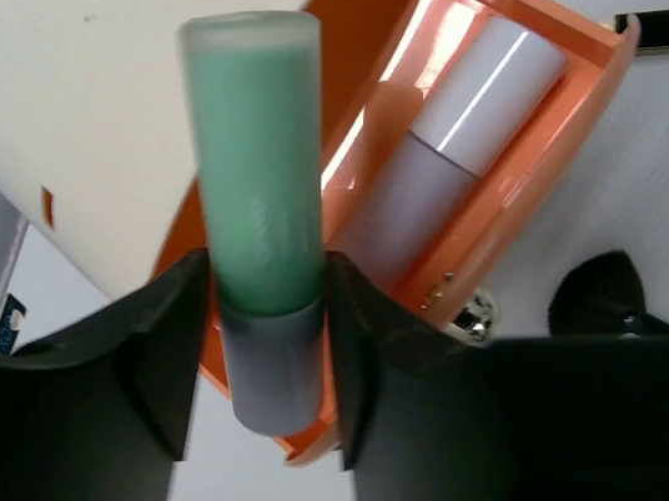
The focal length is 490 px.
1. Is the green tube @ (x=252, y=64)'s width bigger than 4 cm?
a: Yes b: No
b
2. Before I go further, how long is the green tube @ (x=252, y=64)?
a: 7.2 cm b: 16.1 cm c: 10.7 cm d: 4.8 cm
a
